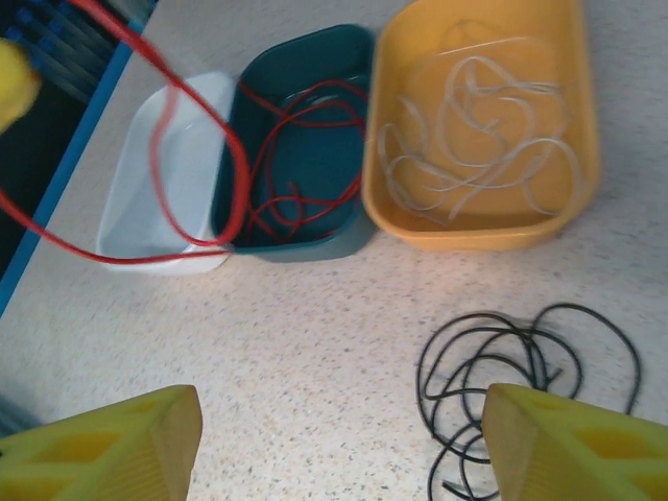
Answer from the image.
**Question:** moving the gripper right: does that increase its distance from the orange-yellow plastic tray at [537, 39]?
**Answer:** No.

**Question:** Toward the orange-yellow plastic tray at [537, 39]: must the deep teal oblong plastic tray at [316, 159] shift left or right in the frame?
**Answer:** Right.

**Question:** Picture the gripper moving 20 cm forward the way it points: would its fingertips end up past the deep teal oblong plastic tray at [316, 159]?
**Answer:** No.

